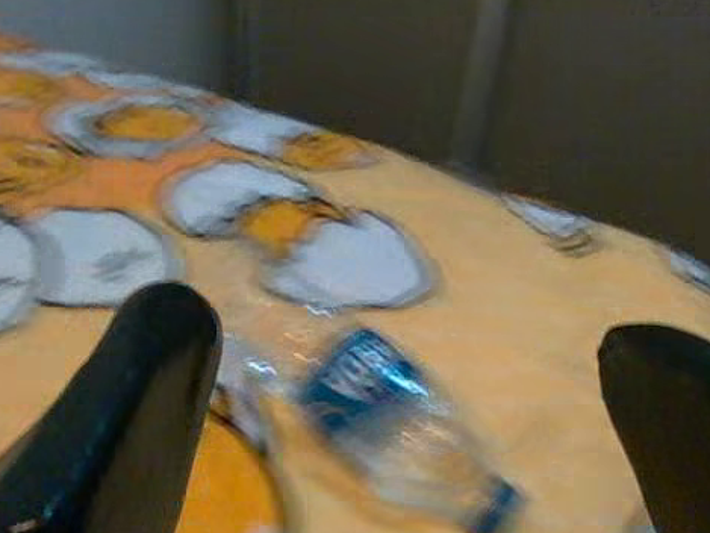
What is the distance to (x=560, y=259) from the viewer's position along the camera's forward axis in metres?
0.472

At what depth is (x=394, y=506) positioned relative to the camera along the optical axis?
0.271 metres

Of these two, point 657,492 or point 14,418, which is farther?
point 14,418

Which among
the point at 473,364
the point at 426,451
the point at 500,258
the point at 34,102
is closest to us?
the point at 426,451

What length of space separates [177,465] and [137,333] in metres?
0.019

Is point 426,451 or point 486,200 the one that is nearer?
point 426,451

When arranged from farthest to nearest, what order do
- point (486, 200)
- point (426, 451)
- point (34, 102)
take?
point (34, 102) > point (486, 200) > point (426, 451)

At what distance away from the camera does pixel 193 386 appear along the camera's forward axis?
0.287 feet

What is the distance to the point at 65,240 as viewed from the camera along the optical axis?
1.430 feet

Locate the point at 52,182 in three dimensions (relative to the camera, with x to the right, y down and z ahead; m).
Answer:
(-0.251, -0.069, 0.511)

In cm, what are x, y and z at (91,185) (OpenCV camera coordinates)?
(-21.8, -6.7, 51.1)

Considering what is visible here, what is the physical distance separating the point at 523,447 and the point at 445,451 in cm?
4.6

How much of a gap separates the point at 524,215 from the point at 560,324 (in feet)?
0.504

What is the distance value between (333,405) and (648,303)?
26.5 cm

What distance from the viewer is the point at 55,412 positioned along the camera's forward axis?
0.065 m

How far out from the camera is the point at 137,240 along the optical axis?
442mm

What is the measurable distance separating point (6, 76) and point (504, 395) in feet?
2.388

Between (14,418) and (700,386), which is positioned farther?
(14,418)

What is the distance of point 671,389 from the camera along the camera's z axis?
3.22 inches

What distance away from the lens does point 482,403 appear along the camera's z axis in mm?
327

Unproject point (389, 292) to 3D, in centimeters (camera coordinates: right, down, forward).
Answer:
(2.3, 1.8, 40.8)

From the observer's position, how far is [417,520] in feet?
0.875

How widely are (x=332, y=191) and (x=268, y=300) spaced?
0.167 m
